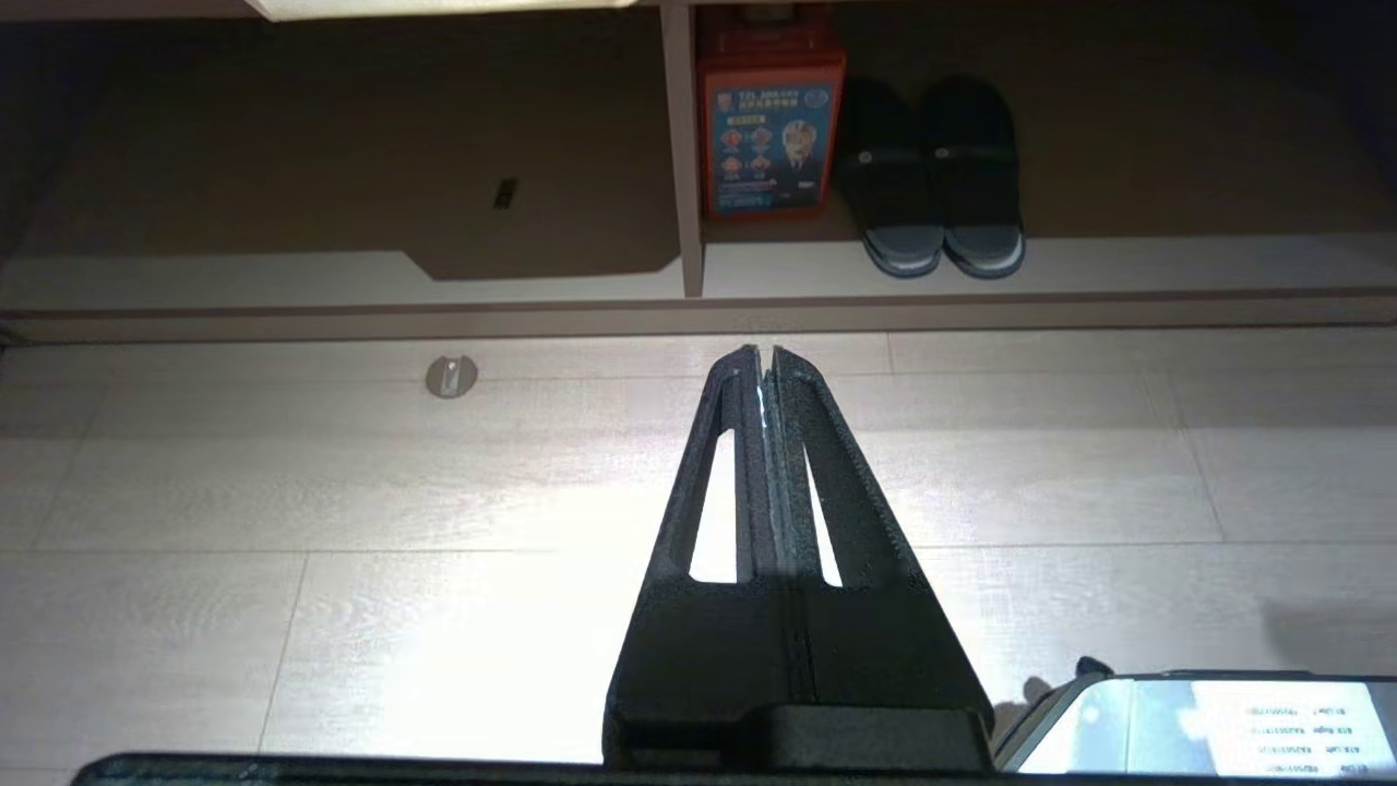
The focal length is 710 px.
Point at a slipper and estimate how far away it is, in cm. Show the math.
Pixel: (880, 170)
Edges: (840, 189), (923, 166)
Span in pixels = √((923 - 840)² + (189 - 166)²) = 86 px
True span ≈ 9.4 cm
Depth = focal length × true span / span in pixels = 710 × 9.4 / 86 = 77.6 cm
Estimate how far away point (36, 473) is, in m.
0.764
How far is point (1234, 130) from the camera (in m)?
0.847
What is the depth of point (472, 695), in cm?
65.6
